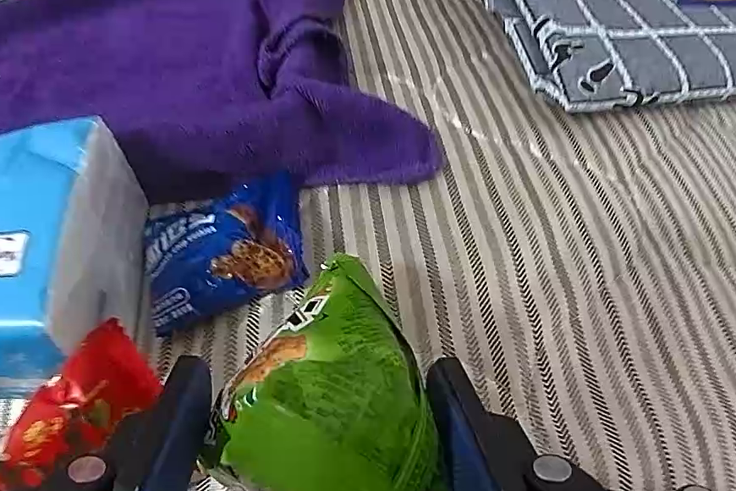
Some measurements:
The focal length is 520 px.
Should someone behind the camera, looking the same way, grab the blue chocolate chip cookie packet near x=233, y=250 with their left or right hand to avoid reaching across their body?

left

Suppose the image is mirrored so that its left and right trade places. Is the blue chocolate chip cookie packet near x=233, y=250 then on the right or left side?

right

